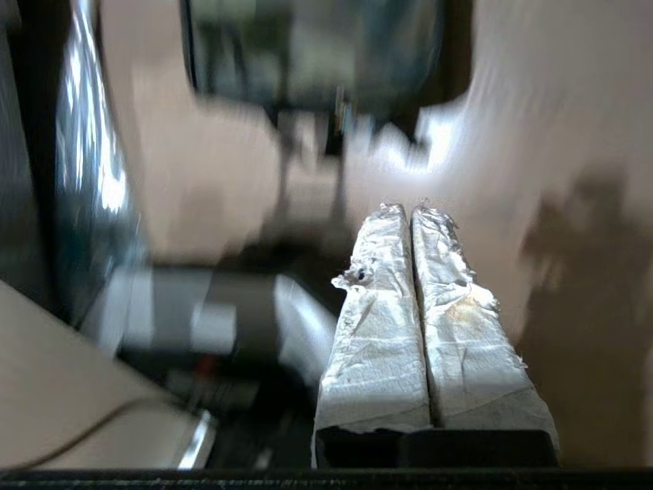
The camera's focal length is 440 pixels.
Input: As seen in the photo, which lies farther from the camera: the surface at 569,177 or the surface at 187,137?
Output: The surface at 187,137
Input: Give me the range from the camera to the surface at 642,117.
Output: 21.7 in
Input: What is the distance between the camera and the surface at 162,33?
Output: 30.6 in
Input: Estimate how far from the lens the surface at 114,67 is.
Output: 32.5 in
